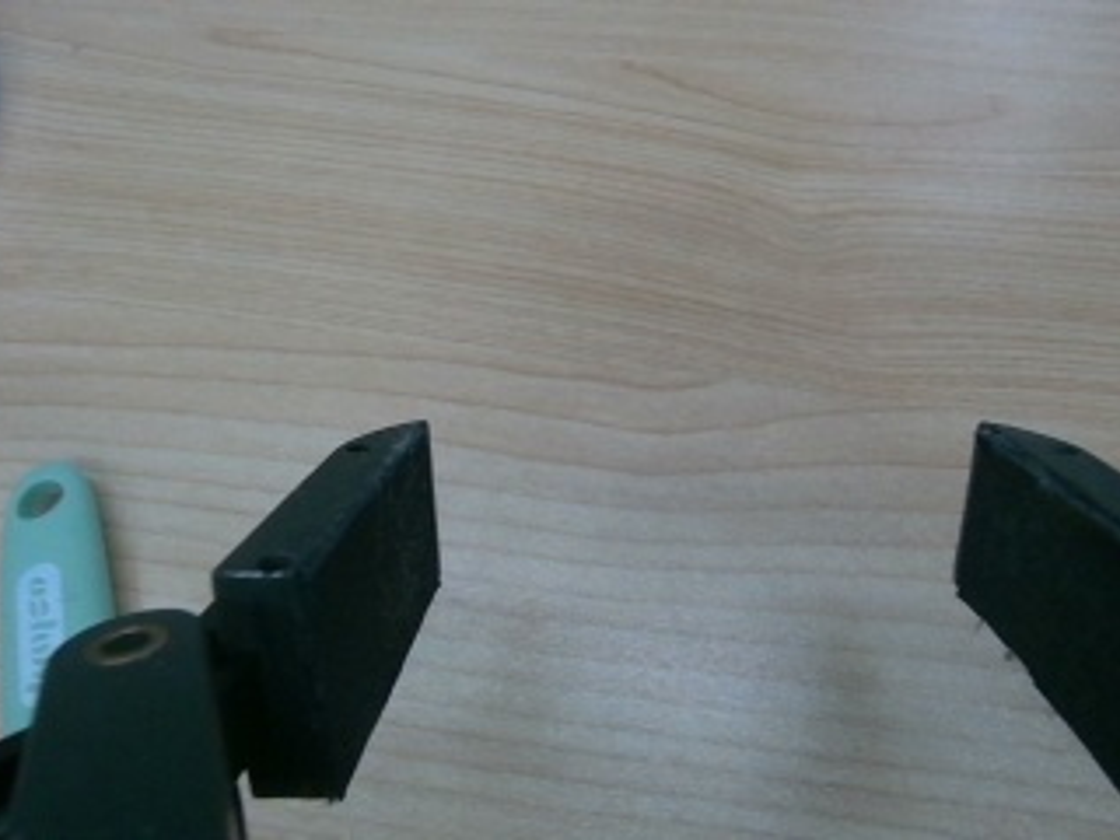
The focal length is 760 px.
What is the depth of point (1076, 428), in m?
0.149
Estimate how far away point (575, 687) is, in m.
0.126
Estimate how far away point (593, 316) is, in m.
0.162
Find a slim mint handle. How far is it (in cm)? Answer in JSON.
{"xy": [54, 561], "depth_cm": 13.0}
